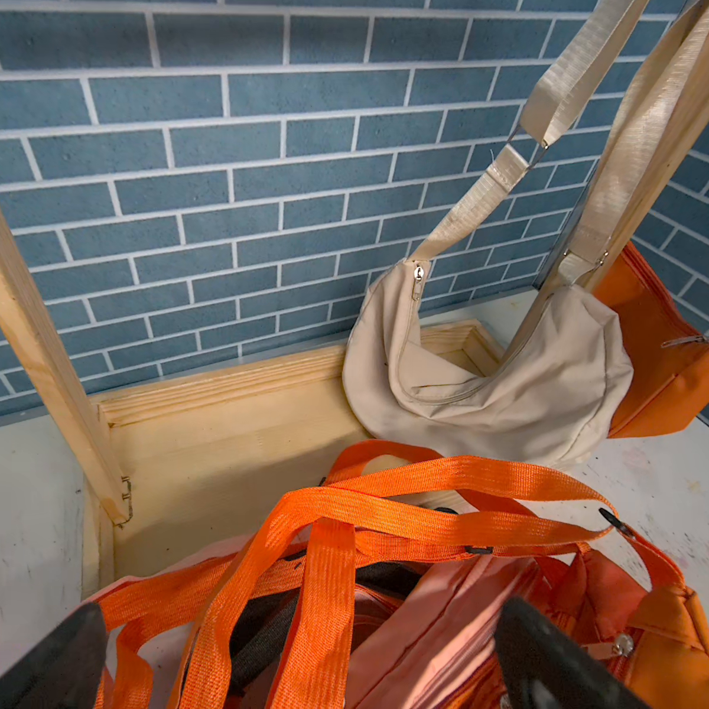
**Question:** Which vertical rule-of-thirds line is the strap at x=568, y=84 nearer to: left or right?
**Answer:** right

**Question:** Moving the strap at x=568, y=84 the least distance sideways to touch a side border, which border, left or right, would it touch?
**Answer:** right

